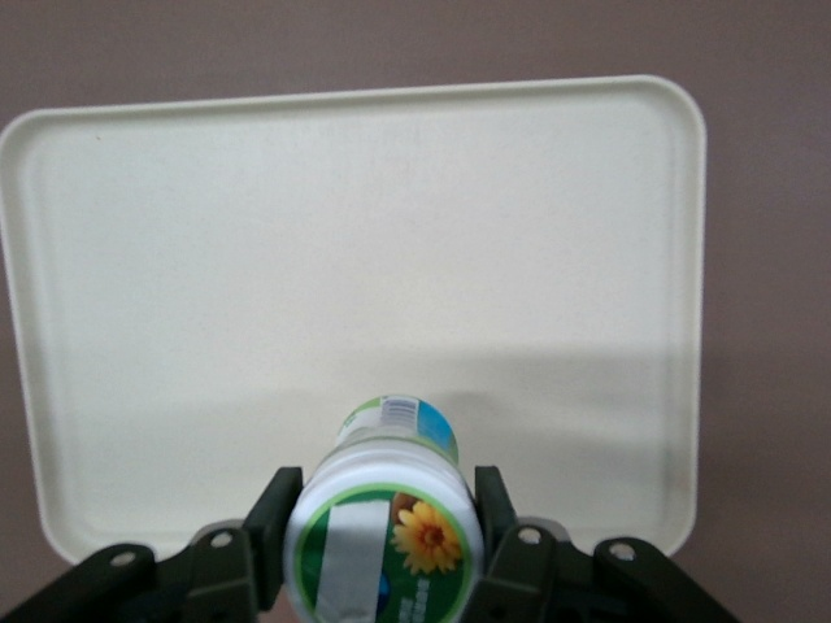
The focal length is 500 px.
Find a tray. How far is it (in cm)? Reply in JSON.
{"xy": [238, 269], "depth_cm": 28.6}
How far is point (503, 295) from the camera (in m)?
0.281
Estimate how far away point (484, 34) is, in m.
0.266
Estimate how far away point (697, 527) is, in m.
0.294
